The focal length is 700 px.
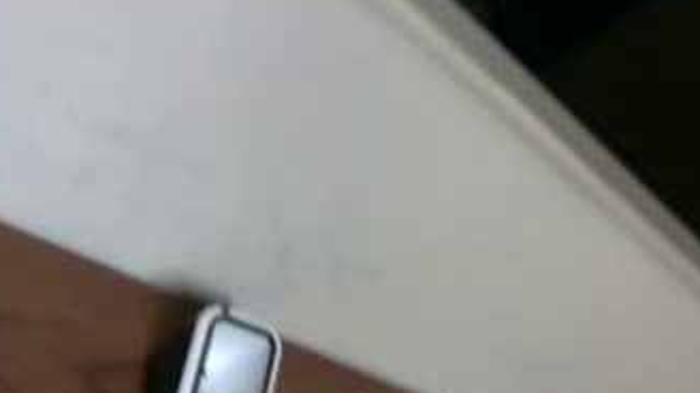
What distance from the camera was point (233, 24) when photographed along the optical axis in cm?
44.4

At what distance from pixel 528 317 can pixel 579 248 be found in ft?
0.387

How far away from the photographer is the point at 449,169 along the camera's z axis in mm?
548

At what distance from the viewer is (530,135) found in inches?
20.51

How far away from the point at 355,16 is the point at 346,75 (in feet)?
0.154

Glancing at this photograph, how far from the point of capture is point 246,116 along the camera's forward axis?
1.644 ft

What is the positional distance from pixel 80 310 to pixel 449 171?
1.095ft

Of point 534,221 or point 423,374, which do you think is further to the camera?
point 423,374

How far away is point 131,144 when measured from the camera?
1.691 ft

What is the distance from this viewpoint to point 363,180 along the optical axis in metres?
0.555

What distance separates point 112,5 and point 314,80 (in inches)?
5.33

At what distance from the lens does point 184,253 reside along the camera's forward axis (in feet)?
2.024

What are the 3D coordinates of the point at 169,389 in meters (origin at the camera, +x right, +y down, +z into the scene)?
(-0.155, 0.166, 0.608)

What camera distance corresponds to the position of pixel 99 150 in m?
0.517

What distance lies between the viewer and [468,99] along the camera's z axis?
0.495 m

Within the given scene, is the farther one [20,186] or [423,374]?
[423,374]

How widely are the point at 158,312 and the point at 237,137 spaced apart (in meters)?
0.220

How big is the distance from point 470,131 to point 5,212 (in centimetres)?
37.2

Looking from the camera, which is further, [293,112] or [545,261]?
[545,261]

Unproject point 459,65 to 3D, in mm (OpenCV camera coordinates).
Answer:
(76, -90, 472)

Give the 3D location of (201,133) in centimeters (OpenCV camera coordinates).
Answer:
(-10.7, -4.6, 51.2)
